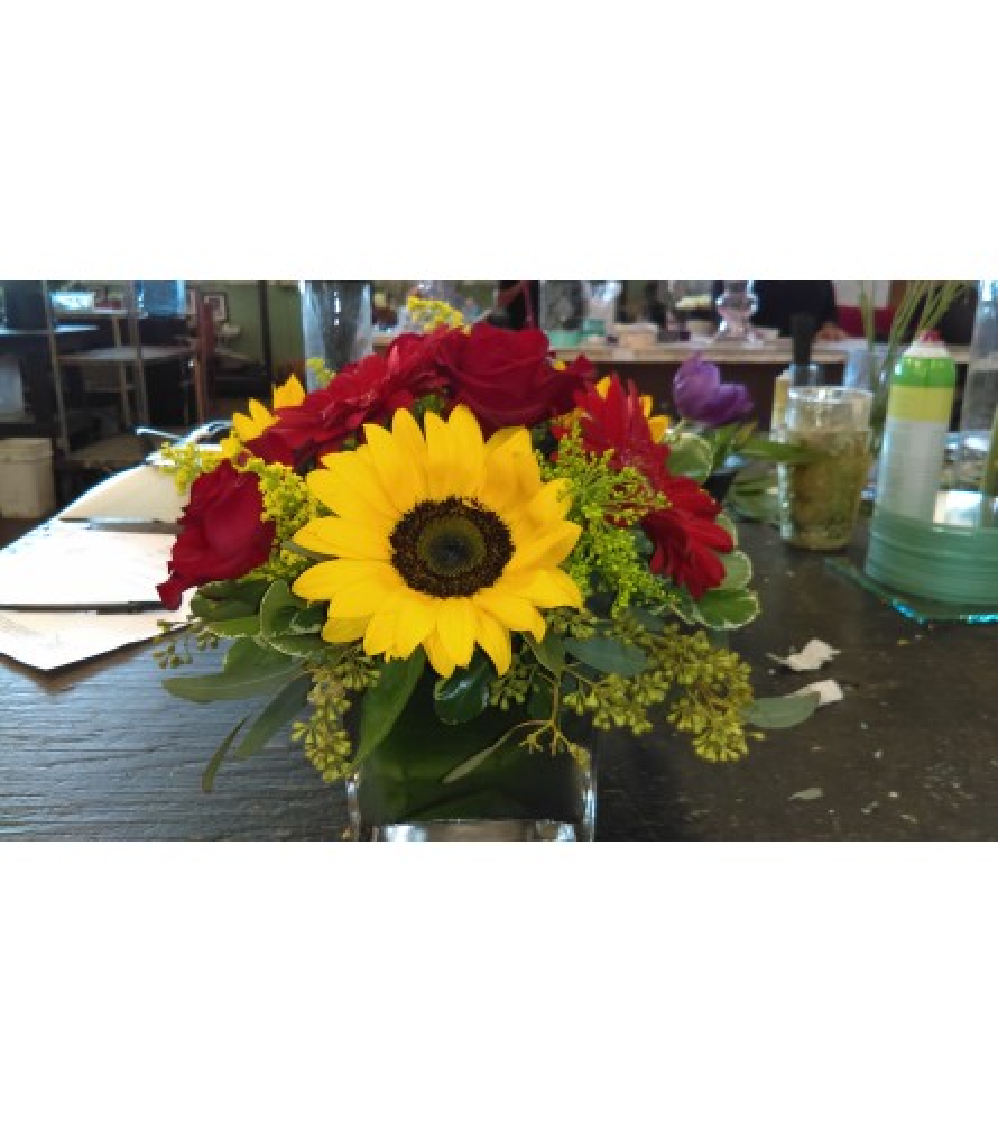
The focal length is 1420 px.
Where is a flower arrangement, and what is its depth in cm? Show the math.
Pixel: (458, 559)
Endpoints: (180, 532), (754, 595)
Span in the image = √((754 - 180)² + (595 - 532)²) = 577 px
Actual span ≈ 25.2 cm
Depth = focal length · actual span / span in the image = 1420 · 25.2 / 577 = 62.0 cm
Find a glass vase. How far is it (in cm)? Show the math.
Pixel: (476, 795)
Endpoints: (350, 777), (595, 793)
Span in the image = √((595 - 350)² + (793 - 777)²) = 246 px
Actual span ≈ 11.7 cm
Depth = focal length · actual span / span in the image = 1420 · 11.7 / 246 = 67.5 cm
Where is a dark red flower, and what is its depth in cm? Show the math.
Pixel: (682, 494)
Endpoints: (593, 389), (716, 586)
Span in the image = √((716 - 593)² + (586 - 389)²) = 232 px
Actual span ≈ 10.5 cm
Depth = focal length · actual span / span in the image = 1420 · 10.5 / 232 = 64.3 cm
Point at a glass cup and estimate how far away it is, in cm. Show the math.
Pixel: (826, 465)
Endpoints: (815, 548), (833, 387)
Span in the image = √((833 - 815)² + (548 - 387)²) = 162 px
Actual span ≈ 14.5 cm
Depth = focal length · actual span / span in the image = 1420 · 14.5 / 162 = 127.1 cm
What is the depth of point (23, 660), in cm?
97.3
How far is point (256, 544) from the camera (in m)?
0.61
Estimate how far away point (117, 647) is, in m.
1.01
